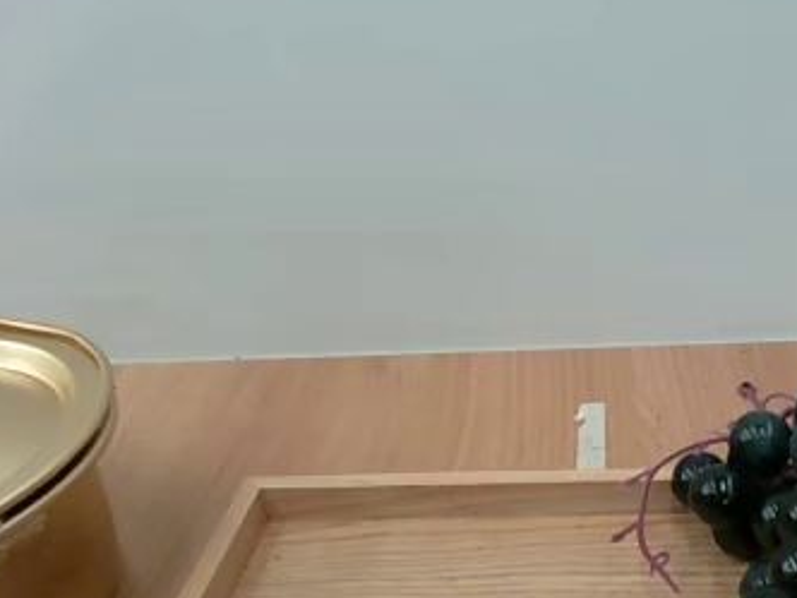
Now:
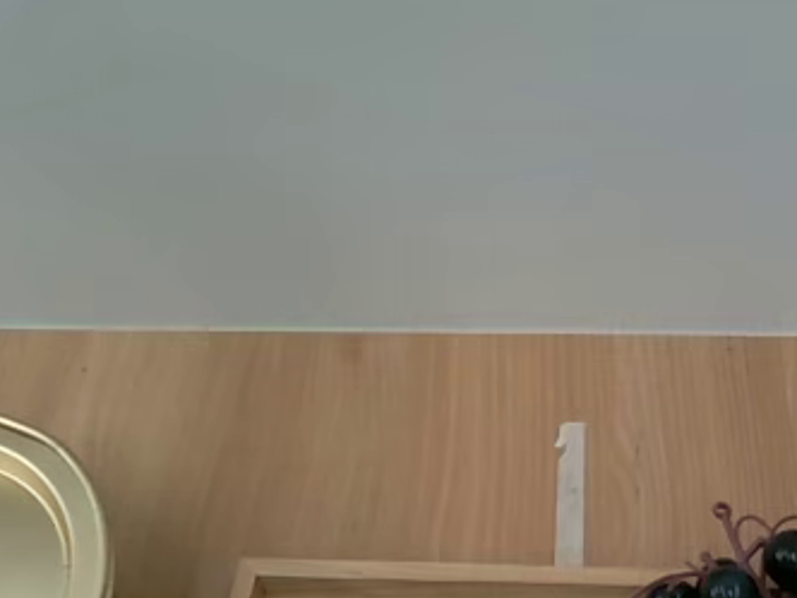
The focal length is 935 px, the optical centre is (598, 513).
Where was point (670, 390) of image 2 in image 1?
[690, 379]
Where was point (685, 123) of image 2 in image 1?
[686, 101]
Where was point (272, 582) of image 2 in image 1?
[276, 499]
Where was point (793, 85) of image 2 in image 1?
[780, 56]
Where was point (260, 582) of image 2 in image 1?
[263, 497]
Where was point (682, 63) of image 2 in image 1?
[680, 38]
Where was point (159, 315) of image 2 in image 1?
[194, 344]
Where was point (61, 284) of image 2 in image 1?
[105, 311]
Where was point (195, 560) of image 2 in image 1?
[199, 511]
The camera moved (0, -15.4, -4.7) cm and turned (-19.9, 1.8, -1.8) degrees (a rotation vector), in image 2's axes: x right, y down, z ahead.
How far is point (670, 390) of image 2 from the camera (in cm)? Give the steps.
In image 1: (690, 379)
Lens distortion: small
Without the rotation = (690, 379) rotated by (19.9, -1.8, 1.8) degrees = (680, 19)
Parallax in y = 19 - 390 = -371 px
Pixels from centre = 19 - 513 = -494 px
Depth = (focal length × move down - pixels from centre × move ahead) / parallax = (935 × (-15.4) - (-494) × (-4.7)) / (-371) = (-14399 - 2321.8) / (-371) = -16720.8 / (-371) = 45.1 cm
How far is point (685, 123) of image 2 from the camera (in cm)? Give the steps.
In image 1: (686, 101)
Lens distortion: small
Without the rotation = (686, 101) rotated by (19.9, -1.8, 1.8) degrees = (698, -374)
Parallax in y = -374 - 123 = -497 px
Pixels from centre = -374 - 513 = -887 px
Depth = (focal length × move down - pixels from centre × move ahead) / parallax = (935 × (-15.4) - (-887) × (-4.7)) / (-497) = (-14399 - 4168.9) / (-497) = -18567.9 / (-497) = 37.4 cm
